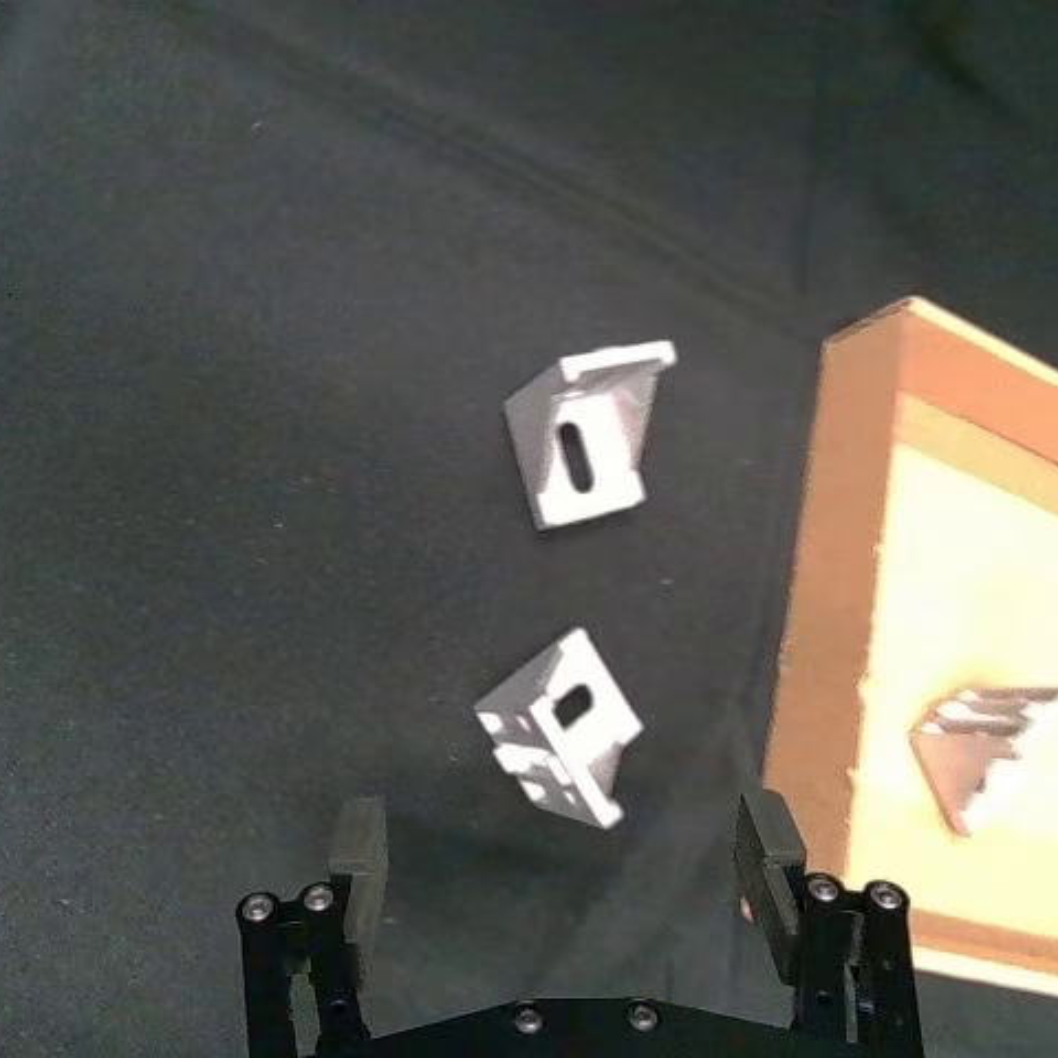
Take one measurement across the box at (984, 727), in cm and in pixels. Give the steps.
Physical span ≈ 20.2 cm
Opposite edges: (984, 333), (984, 979)
Apparent span = 979 - 333 = 646 px
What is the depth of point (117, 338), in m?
0.22
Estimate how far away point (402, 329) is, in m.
0.25
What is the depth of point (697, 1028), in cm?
10.8
